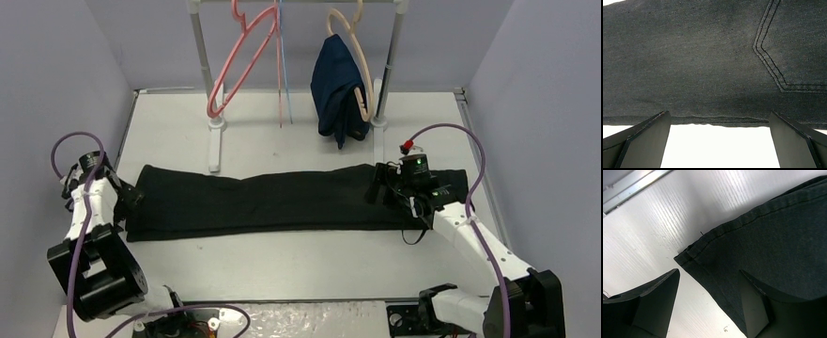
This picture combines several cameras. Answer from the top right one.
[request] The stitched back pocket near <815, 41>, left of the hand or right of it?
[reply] Right.
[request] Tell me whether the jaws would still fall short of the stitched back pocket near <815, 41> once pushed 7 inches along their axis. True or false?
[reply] False.
